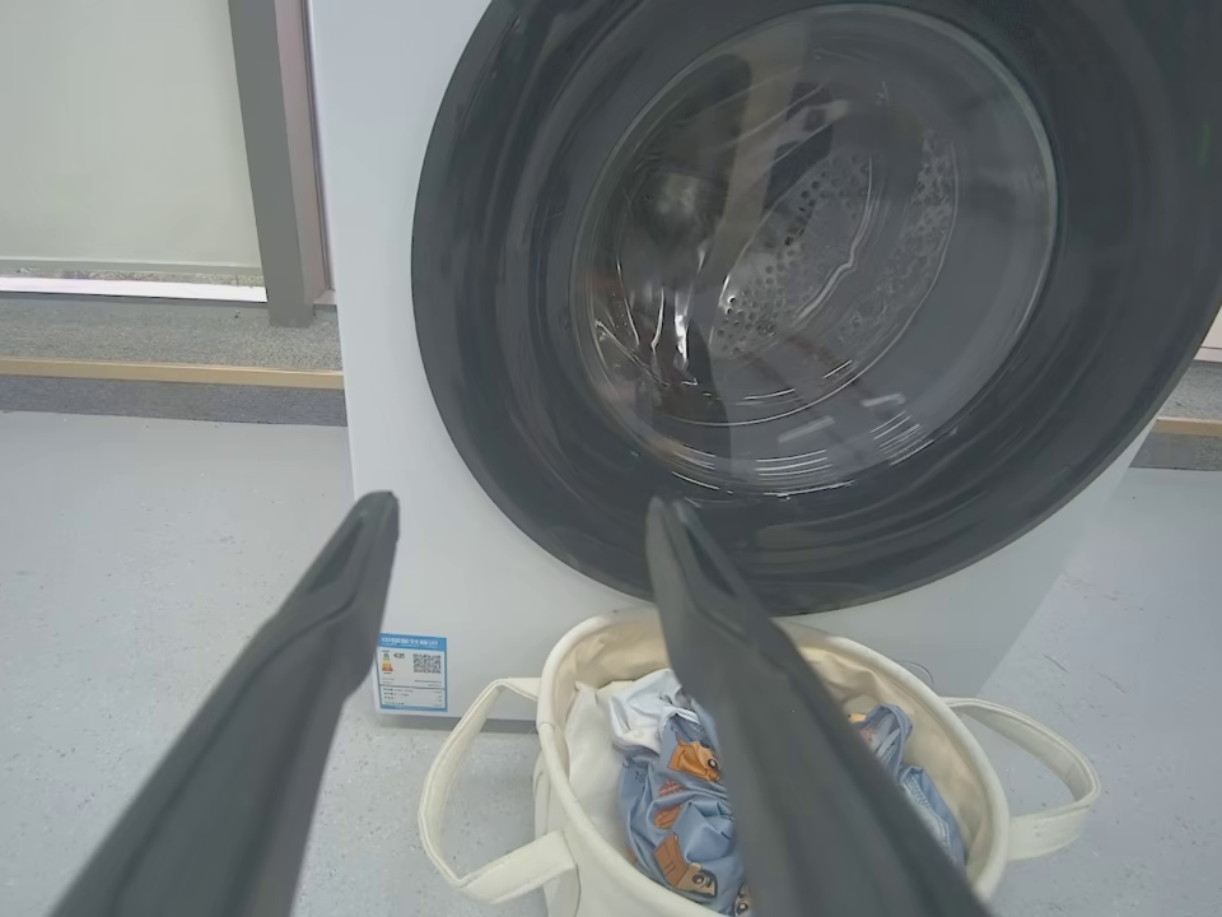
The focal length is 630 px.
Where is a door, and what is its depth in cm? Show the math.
Position in the image: (493, 319)
Edge pixels: (415, 307), (1217, 307)
Size in pixels = 1217 - 415 = 802 px
Physical size ≈ 48.0 cm
Distance = focal length * physical size / size in pixels = 630 * 48.0 / 802 = 37.7 cm
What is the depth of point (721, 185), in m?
0.401
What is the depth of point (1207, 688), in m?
0.762
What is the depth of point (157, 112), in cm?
122.2
